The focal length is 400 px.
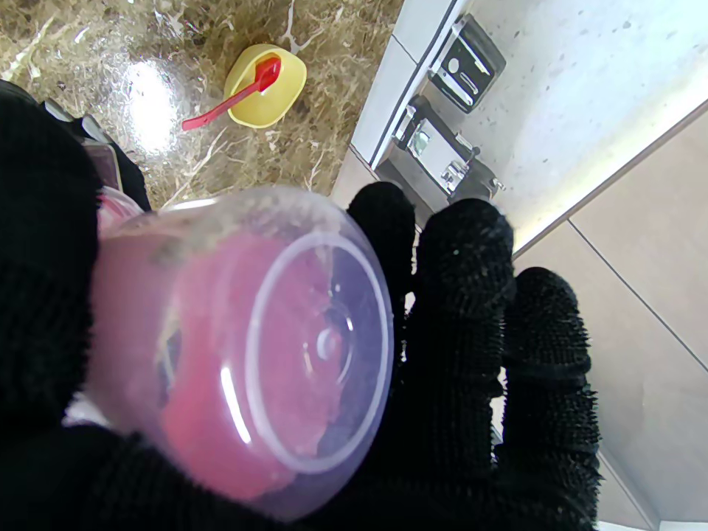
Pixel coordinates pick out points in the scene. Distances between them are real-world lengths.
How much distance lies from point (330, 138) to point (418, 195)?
0.675ft

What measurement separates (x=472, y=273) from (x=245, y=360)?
50 millimetres

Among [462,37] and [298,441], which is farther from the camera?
[462,37]

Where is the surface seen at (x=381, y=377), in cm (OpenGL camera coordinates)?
(0.6, -2.5, -8.9)

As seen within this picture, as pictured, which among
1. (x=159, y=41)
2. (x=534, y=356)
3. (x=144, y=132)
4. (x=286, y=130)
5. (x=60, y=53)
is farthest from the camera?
(x=286, y=130)

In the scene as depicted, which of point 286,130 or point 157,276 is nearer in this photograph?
point 157,276

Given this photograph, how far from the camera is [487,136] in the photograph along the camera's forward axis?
64.4 centimetres

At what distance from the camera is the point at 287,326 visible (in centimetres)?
7.2

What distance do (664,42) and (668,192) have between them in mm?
160

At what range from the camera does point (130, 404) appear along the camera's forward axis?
2.43 inches

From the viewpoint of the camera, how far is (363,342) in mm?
87

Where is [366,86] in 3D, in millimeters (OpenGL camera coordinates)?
(17, 288, -659)

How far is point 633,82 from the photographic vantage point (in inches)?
18.93

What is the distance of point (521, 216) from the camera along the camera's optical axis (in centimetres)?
65.0

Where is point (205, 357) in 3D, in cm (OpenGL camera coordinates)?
(-2.4, -1.5, -6.4)

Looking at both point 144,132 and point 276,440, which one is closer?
point 276,440

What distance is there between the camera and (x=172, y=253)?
67mm

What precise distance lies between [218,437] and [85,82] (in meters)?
0.389

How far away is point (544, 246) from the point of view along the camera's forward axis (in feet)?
2.085

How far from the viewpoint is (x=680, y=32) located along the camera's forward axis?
1.430 ft

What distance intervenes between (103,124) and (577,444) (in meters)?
0.440

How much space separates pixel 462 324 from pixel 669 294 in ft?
1.874

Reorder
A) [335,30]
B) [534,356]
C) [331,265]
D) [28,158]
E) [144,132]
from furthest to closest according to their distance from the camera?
[335,30] → [144,132] → [534,356] → [331,265] → [28,158]
